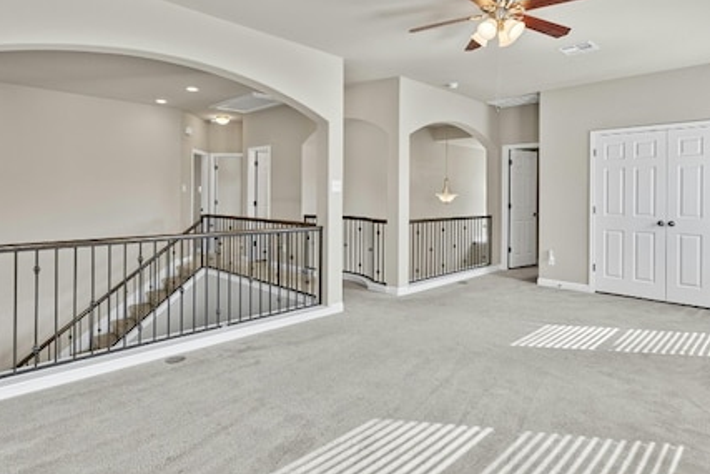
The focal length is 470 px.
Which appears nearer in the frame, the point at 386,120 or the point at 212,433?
the point at 212,433

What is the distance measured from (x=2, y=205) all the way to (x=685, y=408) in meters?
7.79

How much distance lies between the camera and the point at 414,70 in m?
5.77

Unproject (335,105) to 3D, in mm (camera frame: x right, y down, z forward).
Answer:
(-225, -1501, 5269)

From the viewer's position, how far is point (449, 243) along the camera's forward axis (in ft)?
31.6

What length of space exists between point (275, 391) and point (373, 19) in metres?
3.11

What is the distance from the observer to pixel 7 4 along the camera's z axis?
3019 millimetres

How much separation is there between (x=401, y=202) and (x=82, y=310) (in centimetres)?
503

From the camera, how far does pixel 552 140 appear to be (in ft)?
22.3

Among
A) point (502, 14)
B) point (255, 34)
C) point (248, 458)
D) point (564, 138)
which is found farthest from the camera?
point (564, 138)

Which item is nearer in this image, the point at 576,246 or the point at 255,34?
the point at 255,34

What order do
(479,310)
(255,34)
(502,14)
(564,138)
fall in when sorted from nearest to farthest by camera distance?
(502,14), (255,34), (479,310), (564,138)

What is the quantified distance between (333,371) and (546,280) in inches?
175

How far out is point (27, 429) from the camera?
2.83 m

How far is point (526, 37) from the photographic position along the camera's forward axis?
4500mm

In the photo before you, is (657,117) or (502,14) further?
(657,117)

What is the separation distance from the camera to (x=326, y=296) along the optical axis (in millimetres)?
5395

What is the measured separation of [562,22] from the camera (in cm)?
406

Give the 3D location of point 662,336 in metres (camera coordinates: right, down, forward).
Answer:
(2.94, 0.94, 4.58)

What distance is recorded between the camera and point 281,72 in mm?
4696

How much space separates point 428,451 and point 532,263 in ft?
22.4

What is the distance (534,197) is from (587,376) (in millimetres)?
5436

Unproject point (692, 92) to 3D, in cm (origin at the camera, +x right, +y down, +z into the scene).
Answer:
(404, -174, 548)
